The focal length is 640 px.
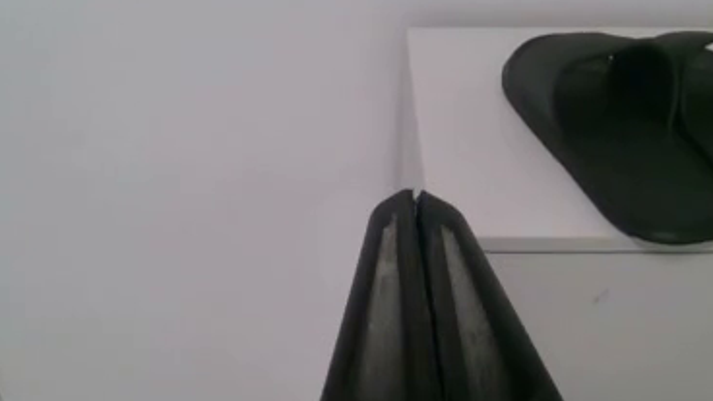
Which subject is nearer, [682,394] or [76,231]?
[682,394]

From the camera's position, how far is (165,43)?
48.3cm

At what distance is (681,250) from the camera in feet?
0.90

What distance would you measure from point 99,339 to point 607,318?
21.49 inches

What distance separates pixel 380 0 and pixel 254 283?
0.973 ft

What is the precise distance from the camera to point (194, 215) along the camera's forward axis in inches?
22.56

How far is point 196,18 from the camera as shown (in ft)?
1.55

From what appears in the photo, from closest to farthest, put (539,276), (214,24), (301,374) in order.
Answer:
1. (539,276)
2. (214,24)
3. (301,374)

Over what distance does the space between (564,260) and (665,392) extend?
0.429 ft

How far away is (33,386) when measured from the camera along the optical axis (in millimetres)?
708

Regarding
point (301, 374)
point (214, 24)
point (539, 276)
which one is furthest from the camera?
point (301, 374)

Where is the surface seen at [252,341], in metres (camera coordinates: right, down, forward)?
(-0.111, 0.152, 0.668)

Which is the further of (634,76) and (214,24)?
(214,24)

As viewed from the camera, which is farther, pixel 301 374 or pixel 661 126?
pixel 301 374

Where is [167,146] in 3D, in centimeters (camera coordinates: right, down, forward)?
(-15.9, -4.5, 53.3)

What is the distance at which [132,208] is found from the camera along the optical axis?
1.858ft

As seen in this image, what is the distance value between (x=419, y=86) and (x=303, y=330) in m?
0.36

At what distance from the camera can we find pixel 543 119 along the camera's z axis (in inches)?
12.78

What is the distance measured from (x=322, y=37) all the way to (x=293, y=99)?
0.06 meters

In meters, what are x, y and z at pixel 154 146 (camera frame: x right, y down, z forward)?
(-0.170, -0.045, 0.533)

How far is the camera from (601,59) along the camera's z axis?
0.33 metres

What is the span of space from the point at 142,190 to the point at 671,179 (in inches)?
16.87

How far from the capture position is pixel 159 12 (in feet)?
1.54
